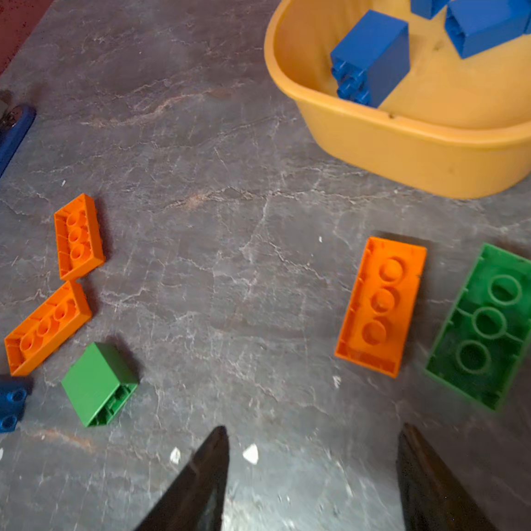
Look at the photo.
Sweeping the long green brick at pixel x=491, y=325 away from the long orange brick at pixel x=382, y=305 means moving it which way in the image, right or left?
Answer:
right
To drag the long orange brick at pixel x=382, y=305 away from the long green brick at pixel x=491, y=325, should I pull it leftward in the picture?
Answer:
yes
